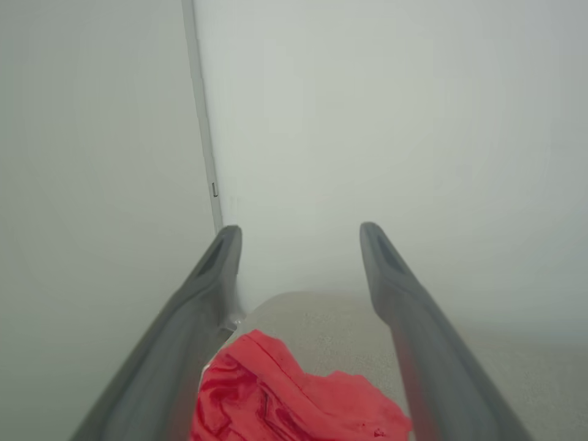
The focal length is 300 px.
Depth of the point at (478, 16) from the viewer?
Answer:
16.1 in
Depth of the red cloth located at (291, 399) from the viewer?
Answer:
10.2 in
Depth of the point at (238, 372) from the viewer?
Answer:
11.2 in
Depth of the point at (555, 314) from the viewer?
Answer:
20.1 in
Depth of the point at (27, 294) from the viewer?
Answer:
18.2 in
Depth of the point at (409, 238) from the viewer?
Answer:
22.9 in
